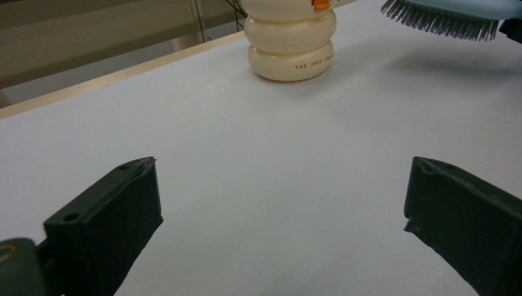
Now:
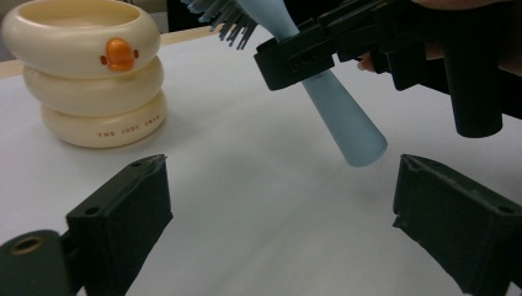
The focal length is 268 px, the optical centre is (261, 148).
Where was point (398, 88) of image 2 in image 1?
out of view
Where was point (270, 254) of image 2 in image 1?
[456, 141]
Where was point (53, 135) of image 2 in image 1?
[252, 76]
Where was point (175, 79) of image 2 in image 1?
hidden
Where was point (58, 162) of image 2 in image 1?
[264, 90]
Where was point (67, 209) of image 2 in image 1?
[284, 113]
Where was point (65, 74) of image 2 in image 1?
[278, 18]
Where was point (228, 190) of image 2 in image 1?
[401, 104]
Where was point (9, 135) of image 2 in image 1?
[225, 77]
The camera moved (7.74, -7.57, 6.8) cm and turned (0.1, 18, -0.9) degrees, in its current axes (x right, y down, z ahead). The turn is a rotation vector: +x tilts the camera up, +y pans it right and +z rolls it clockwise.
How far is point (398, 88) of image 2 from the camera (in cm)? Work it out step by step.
In image 1: out of view, so can't triangulate
Depth ≈ 14.7 cm
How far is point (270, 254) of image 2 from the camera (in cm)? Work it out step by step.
In image 1: (456, 141)
Lens distortion: small
With the camera's turn undone = (456, 141) rotated by (-0.1, -18, 0.9) degrees = (348, 144)
Parallax in y = 144 - 254 = -110 px
Pixels from centre = 144 - 148 = -4 px
Depth = (focal length × move down - pixels from centre × move ahead) / parallax = (268 × (-7.57) - (-4) × 6.8) / (-110) = (-2028.76 - (-27.2)) / (-110) = -2001.56 / (-110) = 18.2 cm
